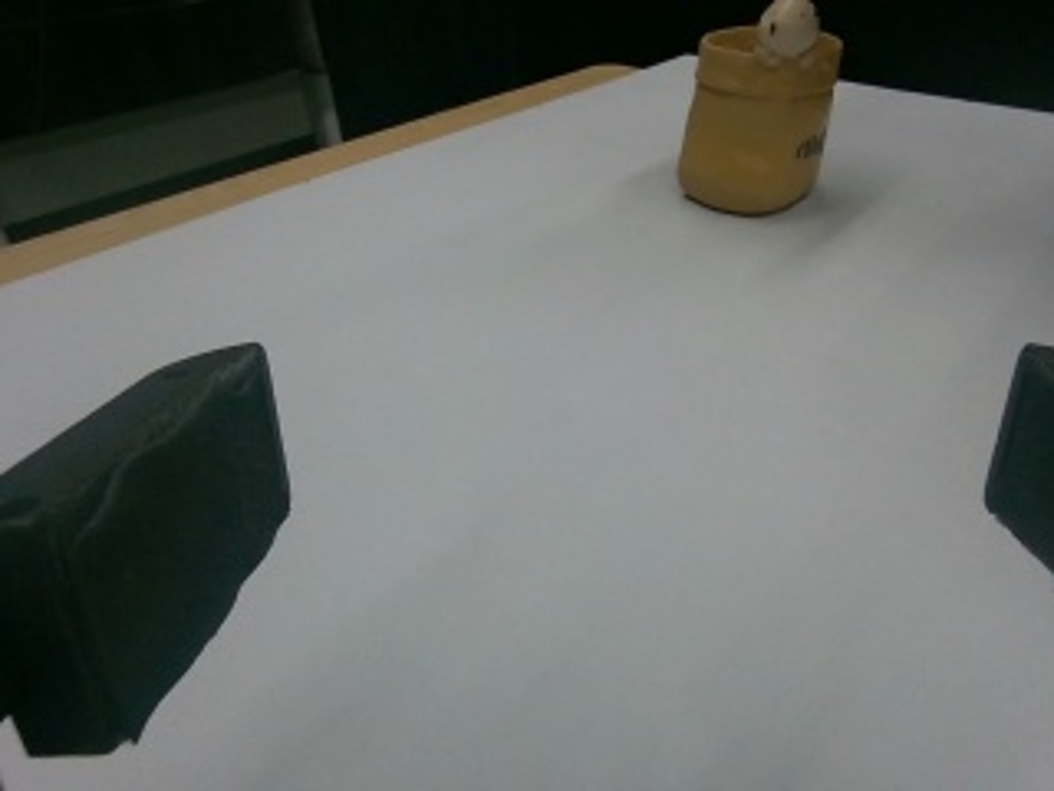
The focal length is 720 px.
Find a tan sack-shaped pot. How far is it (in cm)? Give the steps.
Position in the image: (762, 97)
Edges: (741, 213), (768, 61)
Span in pixels = sqrt((768 - 741)^2 + (213 - 61)^2) = 154 px
Actual span ≈ 7.3 cm
Depth = focal length * actual span / span in pixels = 720 * 7.3 / 154 = 34.1 cm
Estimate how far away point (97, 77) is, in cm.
140.7
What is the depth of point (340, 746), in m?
0.16
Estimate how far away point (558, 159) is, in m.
0.46
